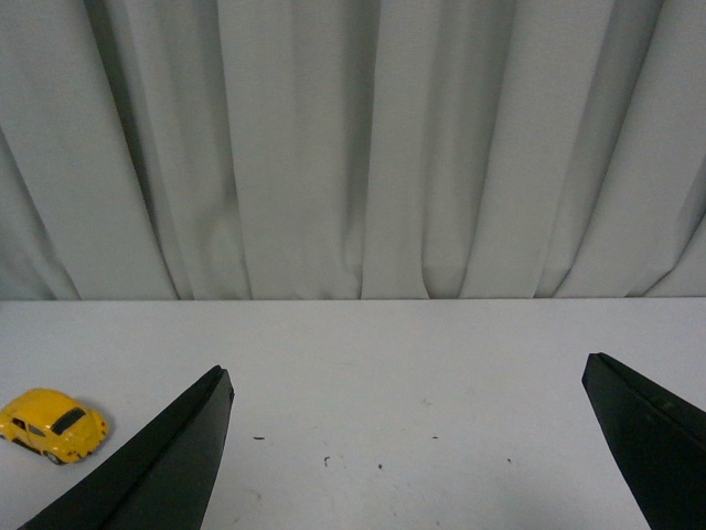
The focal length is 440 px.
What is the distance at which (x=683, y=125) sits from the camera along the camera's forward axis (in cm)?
41.6

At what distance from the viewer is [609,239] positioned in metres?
0.502

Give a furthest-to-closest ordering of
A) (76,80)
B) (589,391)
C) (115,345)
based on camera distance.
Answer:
(115,345) > (76,80) > (589,391)

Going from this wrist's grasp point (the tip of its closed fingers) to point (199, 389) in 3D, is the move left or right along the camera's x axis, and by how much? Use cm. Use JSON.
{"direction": "left", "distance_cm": 4.0}

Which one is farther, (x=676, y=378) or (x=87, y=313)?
(x=87, y=313)

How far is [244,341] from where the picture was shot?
508 millimetres

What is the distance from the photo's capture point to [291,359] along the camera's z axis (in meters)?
0.483

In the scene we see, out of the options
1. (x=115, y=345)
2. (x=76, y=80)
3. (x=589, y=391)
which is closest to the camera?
(x=589, y=391)

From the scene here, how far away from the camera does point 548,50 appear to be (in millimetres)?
376

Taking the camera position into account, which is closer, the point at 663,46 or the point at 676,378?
the point at 663,46

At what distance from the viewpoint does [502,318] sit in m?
0.543

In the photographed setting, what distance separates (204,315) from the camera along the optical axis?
1.810 feet

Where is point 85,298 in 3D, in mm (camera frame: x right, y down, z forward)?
(-356, 38, 580)

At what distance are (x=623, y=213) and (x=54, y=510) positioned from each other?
1.789 feet

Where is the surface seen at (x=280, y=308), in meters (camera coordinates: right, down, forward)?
(-0.093, 0.049, 0.563)

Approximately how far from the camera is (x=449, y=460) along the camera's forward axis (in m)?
0.371

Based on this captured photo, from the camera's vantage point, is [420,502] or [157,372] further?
[157,372]

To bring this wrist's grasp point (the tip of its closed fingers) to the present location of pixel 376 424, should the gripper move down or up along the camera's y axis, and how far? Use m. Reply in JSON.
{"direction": "down", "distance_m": 0.120}

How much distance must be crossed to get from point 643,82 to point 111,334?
0.623m

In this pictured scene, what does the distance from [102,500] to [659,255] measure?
617mm

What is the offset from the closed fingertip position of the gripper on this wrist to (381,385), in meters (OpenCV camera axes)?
(0.020, 0.095, 0.347)

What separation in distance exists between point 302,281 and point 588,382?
1.559 feet

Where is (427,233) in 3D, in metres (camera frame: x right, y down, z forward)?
(0.085, -0.042, 0.506)

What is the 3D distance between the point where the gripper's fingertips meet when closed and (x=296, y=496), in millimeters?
294

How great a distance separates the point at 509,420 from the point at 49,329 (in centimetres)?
53.5

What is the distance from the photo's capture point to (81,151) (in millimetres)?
450

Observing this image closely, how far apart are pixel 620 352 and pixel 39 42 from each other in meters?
0.659
